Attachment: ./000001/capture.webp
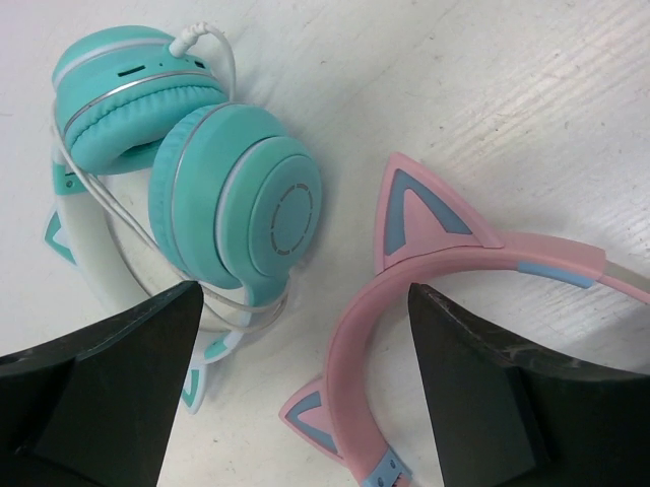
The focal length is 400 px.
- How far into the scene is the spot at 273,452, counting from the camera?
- approx. 26.4 cm
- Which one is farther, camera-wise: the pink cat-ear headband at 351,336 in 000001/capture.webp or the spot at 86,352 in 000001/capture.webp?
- the pink cat-ear headband at 351,336 in 000001/capture.webp
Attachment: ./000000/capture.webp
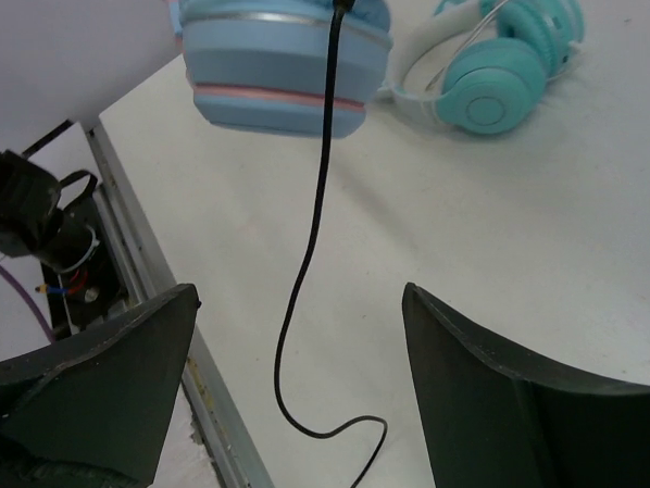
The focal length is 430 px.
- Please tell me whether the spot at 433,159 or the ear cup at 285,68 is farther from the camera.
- the spot at 433,159
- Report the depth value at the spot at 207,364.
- approx. 39.1 cm
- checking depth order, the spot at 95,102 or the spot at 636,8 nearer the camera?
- the spot at 636,8
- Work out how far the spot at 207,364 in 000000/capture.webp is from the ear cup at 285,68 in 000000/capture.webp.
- approx. 31.5 cm
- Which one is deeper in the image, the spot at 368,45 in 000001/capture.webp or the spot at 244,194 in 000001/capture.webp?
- the spot at 368,45 in 000001/capture.webp
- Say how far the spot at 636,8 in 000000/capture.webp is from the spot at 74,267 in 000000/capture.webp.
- approx. 67.0 cm
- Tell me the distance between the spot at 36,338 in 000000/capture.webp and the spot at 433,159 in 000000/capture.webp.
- approx. 49.0 cm
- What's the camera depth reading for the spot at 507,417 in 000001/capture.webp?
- approx. 7.2 cm
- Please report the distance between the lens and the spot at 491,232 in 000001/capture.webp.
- approx. 14.6 cm
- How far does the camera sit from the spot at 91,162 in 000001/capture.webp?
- approx. 18.5 cm
